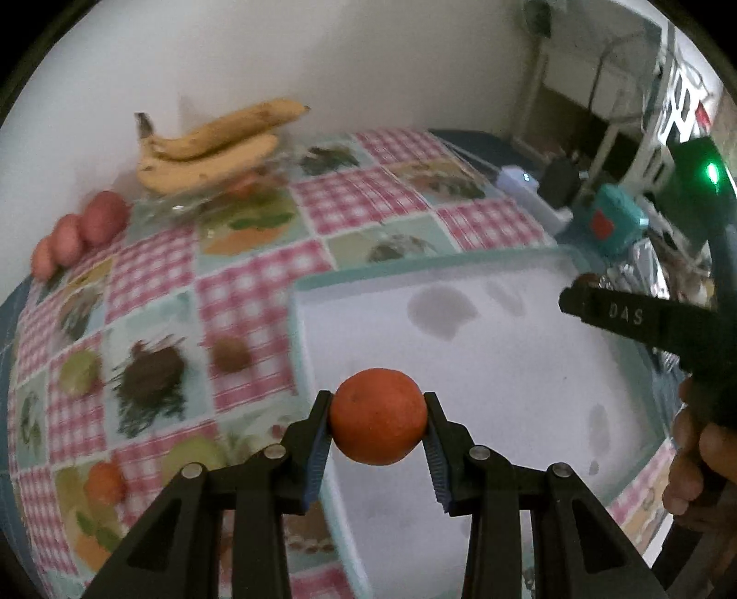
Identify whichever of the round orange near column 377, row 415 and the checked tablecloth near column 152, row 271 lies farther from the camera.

the checked tablecloth

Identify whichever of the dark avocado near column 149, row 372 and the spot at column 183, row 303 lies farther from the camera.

the spot at column 183, row 303

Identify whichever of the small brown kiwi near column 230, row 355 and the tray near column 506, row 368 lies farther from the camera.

the tray

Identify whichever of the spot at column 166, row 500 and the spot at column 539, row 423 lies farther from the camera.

the spot at column 539, row 423

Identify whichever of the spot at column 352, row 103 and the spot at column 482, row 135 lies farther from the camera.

the spot at column 482, row 135

